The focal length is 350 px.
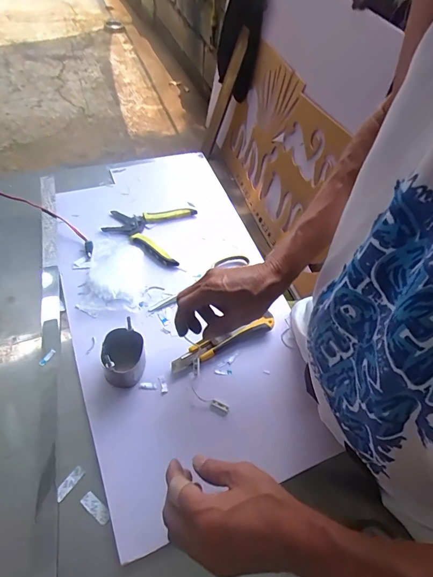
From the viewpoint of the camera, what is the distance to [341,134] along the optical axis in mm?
1337

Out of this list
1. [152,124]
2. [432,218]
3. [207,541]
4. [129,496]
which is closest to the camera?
[432,218]

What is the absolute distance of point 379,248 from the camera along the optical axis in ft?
0.83

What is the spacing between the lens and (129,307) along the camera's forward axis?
0.55 m

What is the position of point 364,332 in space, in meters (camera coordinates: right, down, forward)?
(0.122, 0.036, 0.289)

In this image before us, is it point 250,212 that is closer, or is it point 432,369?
point 432,369

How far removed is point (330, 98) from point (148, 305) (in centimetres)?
178.2

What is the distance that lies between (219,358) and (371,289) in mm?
285

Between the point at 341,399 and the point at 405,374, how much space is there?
4.25 inches

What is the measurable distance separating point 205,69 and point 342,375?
91.76 inches

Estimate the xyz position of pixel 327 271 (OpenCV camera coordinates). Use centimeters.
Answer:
(11.8, -1.8, 37.3)

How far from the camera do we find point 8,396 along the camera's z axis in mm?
464

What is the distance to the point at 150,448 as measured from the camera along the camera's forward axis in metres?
0.44

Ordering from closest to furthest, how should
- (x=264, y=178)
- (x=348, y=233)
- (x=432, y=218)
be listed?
1. (x=432, y=218)
2. (x=348, y=233)
3. (x=264, y=178)

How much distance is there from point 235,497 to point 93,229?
0.51 metres

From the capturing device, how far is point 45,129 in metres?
2.47

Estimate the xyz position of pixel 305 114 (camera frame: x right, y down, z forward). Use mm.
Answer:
(356, -698, 1406)

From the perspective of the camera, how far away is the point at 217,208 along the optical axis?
0.69 m

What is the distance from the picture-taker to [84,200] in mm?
700

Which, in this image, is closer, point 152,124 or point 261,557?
point 261,557

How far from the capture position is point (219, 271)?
16.26 inches

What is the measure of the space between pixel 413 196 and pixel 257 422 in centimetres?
35.0

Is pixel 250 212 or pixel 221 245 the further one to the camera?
pixel 250 212
